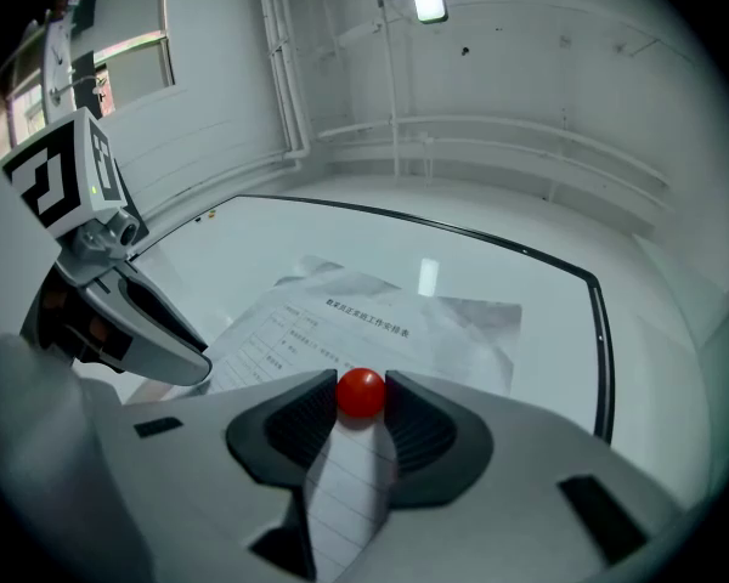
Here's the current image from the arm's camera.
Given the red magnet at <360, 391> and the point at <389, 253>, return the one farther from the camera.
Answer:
the point at <389, 253>
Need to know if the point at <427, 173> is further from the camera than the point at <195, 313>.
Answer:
yes
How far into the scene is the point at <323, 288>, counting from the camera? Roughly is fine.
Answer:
19 cm
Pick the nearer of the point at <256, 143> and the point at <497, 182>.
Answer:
the point at <497, 182>
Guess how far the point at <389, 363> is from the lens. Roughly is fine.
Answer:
12 cm
